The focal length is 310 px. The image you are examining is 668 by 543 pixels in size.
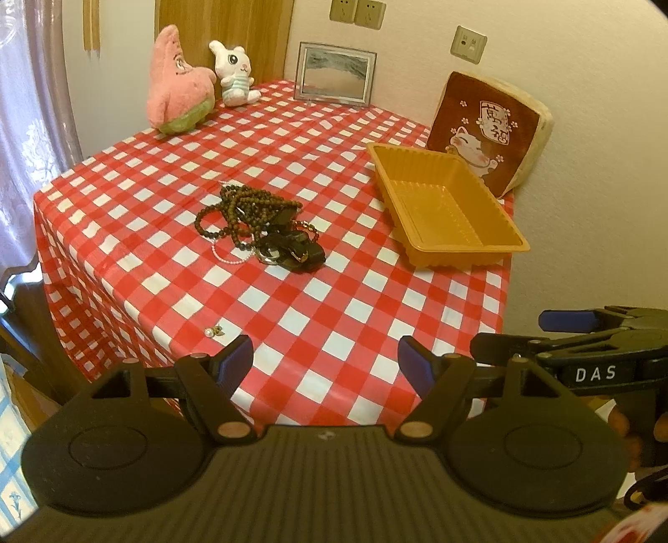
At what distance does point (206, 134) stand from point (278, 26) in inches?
19.91

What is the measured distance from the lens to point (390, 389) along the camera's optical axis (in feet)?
0.970

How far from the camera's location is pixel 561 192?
70.7cm

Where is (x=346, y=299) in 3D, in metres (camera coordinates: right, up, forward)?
(0.024, -0.041, 0.370)

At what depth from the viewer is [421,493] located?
0.042 meters

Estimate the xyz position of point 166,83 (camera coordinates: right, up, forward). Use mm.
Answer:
(-324, 368, 491)

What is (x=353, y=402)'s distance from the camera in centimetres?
28.2

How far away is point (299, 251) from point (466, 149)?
1.641 feet

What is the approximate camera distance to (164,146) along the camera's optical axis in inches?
21.45

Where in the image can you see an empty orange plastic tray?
(449, 247)

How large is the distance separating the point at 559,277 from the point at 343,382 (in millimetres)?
971

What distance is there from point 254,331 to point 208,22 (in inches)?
28.84

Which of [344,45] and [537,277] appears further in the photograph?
[537,277]

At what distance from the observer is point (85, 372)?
663 millimetres

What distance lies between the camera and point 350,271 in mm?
402

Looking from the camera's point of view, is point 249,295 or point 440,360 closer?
point 440,360

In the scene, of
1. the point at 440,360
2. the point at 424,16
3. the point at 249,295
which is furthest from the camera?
the point at 424,16

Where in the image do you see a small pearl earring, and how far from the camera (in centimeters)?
(213, 332), 30.6 centimeters

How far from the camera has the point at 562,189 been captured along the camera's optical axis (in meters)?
0.699
